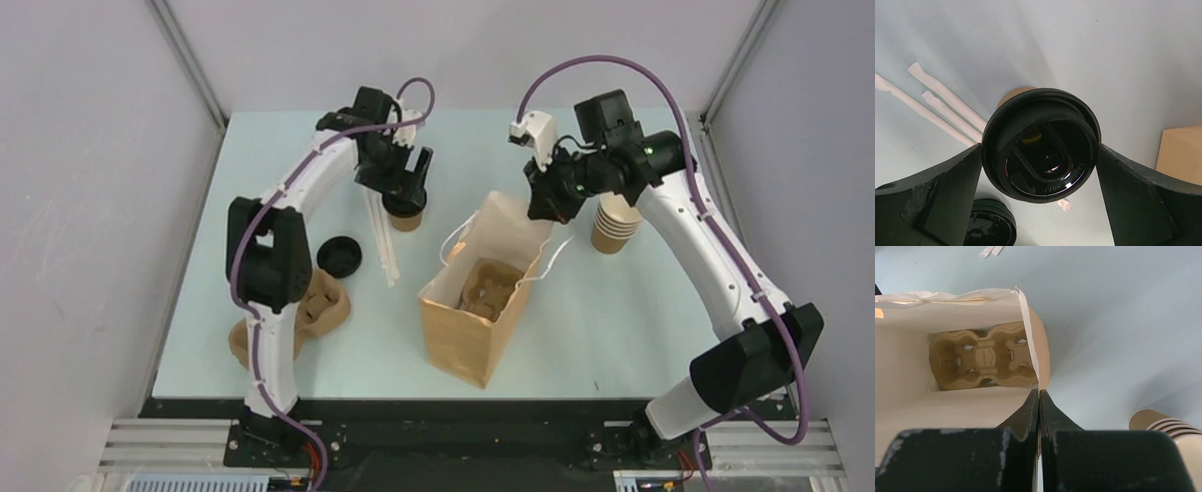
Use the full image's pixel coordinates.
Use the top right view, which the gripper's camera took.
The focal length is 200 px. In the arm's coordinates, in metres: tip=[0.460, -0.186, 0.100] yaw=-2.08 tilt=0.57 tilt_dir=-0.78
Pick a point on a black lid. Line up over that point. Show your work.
Black lid: pixel (1041, 146)
Spot straight below the gripper: (1037, 148)
Gap right in the image ≈ 0.001 m
Gap up in the image ≈ 0.006 m
Image right, in the arm's axes = (cos(yaw), sin(yaw)) = (cos(-2.08), sin(-2.08)) = (-0.487, -0.873)
Image up, in the arm's axes = (-sin(yaw), cos(yaw)) = (0.873, -0.487)
Move = gap right × image right + gap up × image up = 0.001 × (-0.487, -0.873) + 0.006 × (0.873, -0.487) = (0.005, -0.004) m
New position = tip + move = (0.460, -0.186) + (0.005, -0.004) = (0.465, -0.190) m
Distance to move = √(0.005² + (-0.004)²) = 0.006 m
Lined up before moving (within 0.02 m)? 0.006 < 0.02, so yes
